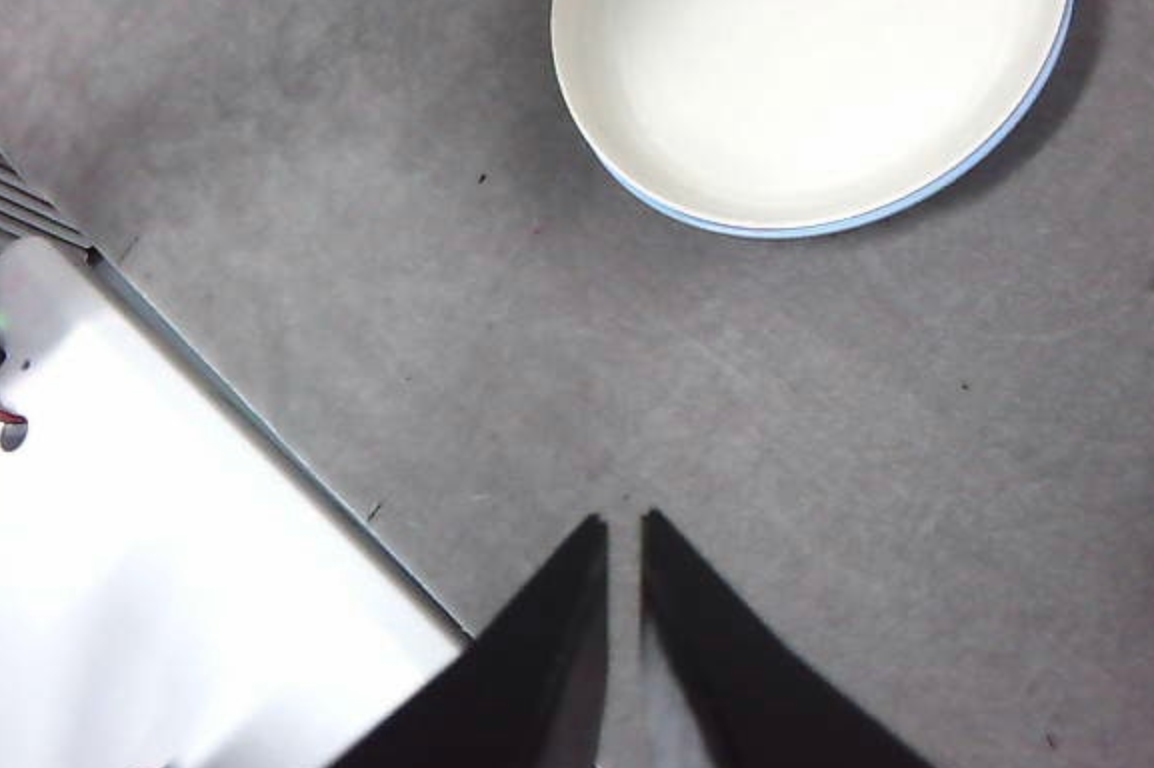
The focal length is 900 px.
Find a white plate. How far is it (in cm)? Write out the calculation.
Pixel: (815, 33)
Edges: (553, 45), (1063, 45)
Size in the image = 1063 - 553 = 510 px
Real size ~ 19.8 cm
Distance = focal length * real size / size in the image = 900 * 19.8 / 510 = 34.9 cm
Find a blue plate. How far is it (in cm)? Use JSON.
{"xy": [1005, 131], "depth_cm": 31.6}
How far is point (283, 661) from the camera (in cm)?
37.6
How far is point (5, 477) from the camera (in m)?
0.459
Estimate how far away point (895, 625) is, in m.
0.306
